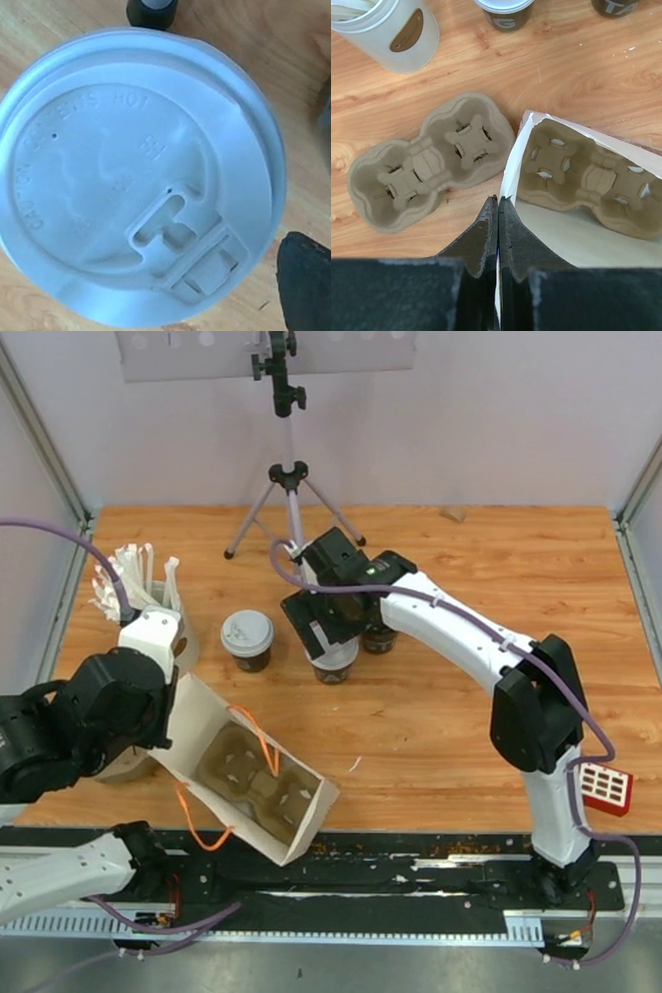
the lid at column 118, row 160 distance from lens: 15.2 centimetres
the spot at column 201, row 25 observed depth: 23.8 centimetres
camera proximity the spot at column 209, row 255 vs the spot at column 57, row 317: The spot at column 209, row 255
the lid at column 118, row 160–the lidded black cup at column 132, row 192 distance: 1.0 centimetres
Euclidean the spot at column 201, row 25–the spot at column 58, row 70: 10.9 centimetres
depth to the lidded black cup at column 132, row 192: 15.5 centimetres
